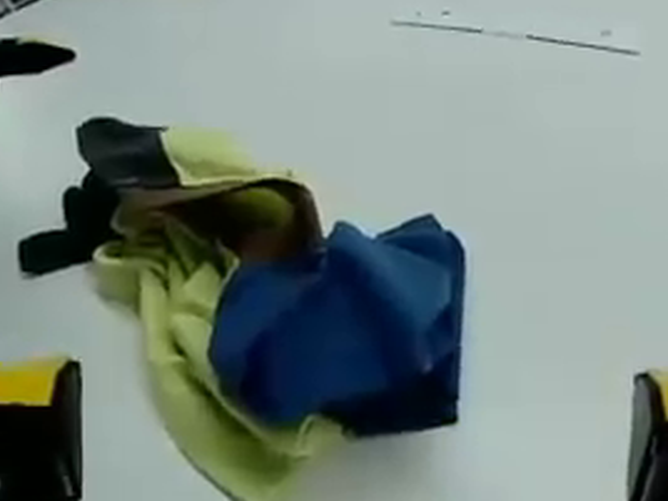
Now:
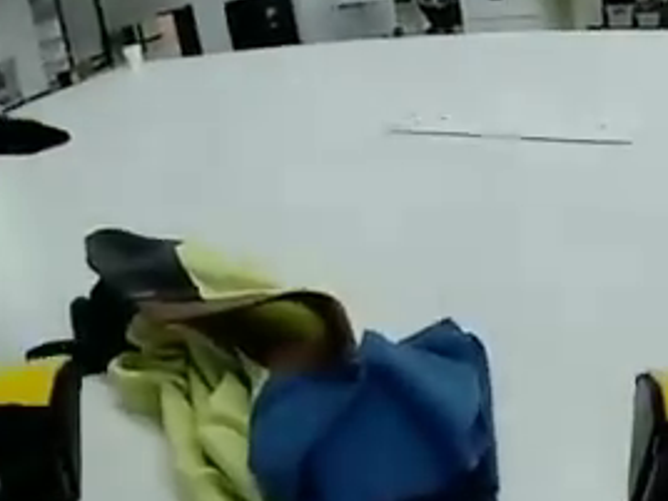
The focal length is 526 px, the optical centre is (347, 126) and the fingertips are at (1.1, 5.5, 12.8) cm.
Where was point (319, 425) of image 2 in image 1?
[274, 316]
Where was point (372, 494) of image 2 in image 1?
[324, 389]
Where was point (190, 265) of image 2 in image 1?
[173, 151]
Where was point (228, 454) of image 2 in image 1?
[194, 343]
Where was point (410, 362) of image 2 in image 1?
[377, 256]
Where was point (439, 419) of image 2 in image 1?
[396, 316]
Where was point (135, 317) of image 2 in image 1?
[119, 205]
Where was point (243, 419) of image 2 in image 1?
[210, 308]
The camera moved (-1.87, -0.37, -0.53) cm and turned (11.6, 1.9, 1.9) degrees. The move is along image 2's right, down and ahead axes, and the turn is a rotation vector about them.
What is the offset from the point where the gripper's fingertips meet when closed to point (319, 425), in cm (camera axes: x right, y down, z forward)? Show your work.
Match in image 1: (274, 316)
Lens distortion: significant, but it mostly cancels in the depth
Without the rotation = (274, 316) rotated by (-11.6, -1.9, -1.9) degrees = (257, 452)
Disparity in x = 257 - 319 = -62 px
Pixels from centre = 257 - 347 = -90 px
Depth = (focal length × move right - pixels from centre × move ahead) / disparity = (526 × (-1.87) - (-90) × (-0.53)) / (-62) = (-983.62 - 47.7) / (-62) = -1031.32 / (-62) = 16.6 cm
Right of the camera ≈ -1.0 cm
Down from the camera ≈ 10.7 cm
Offset = (right, down, depth) - fingertips = (-1.0, 10.7, 16.6) - (1.1, 5.5, 12.8) = (-2.1, 5.2, 3.8) cm
Would the fingertips close on that exact spot? no
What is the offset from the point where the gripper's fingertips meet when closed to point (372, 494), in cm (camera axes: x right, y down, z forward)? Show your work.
Match in image 1: (324, 389)
Lens distortion: too large to triangulate
Depth ≈ 14.5 cm
Right of the camera ≈ 0.8 cm
Down from the camera ≈ 12.3 cm
Offset = (right, down, depth) - fingertips = (0.8, 12.3, 14.5) - (1.1, 5.5, 12.8) = (-0.3, 6.8, 1.7) cm
Would the fingertips close on that exact spot? no
